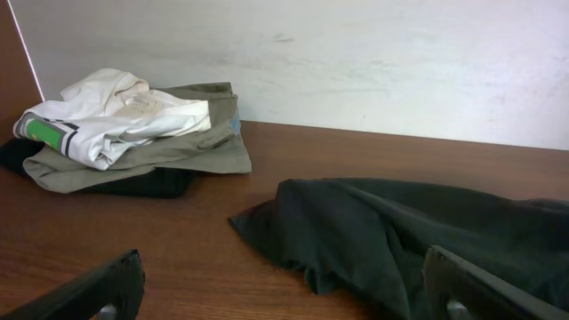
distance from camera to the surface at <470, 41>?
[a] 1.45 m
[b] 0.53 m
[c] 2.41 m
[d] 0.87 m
[b]

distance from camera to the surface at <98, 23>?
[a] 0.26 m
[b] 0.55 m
[b]

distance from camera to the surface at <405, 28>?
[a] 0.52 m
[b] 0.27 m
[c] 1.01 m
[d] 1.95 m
[a]

